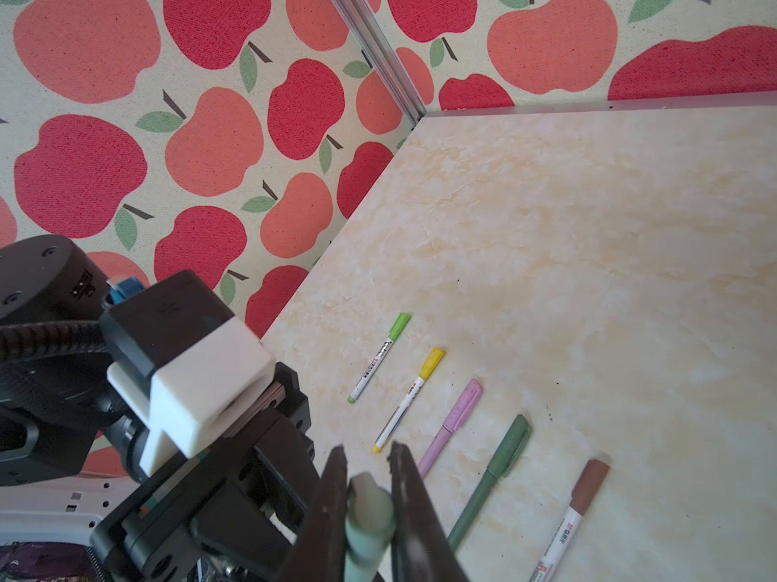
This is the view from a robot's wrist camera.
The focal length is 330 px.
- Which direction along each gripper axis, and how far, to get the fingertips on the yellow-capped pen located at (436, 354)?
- Right by 8.8 cm, down by 17.3 cm and forward by 25.5 cm
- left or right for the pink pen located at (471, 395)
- Right
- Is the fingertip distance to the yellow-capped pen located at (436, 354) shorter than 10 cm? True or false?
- False
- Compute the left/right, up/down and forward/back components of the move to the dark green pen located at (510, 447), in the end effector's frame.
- Right by 13.5 cm, down by 18.2 cm and forward by 14.1 cm
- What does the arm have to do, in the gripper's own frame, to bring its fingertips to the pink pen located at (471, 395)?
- Right by 11.4 cm, down by 17.6 cm and forward by 19.6 cm
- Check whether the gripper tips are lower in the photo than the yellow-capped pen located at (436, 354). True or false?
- True
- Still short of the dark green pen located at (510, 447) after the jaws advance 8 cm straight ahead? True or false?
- True
